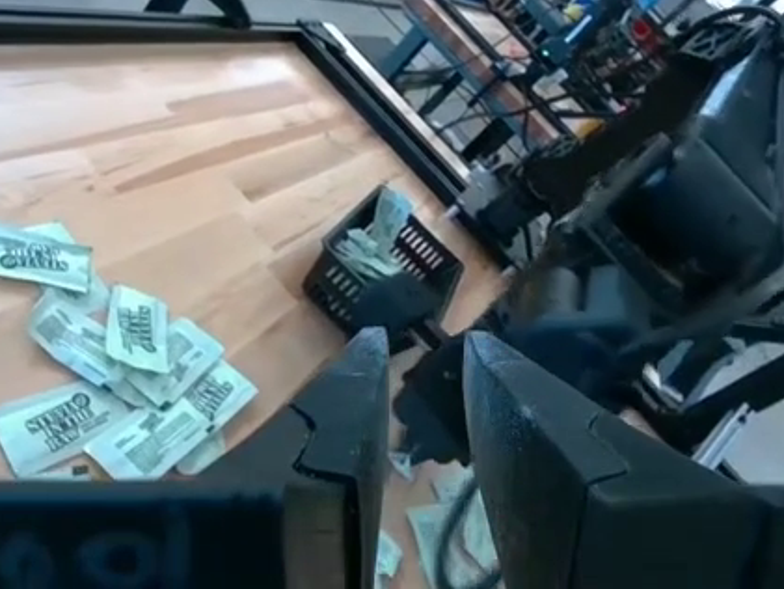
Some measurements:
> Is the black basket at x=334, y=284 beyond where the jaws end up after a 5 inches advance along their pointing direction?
yes
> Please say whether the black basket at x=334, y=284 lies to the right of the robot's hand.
no
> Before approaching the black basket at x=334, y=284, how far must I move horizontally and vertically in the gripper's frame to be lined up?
1.8 inches left and 4.8 inches down
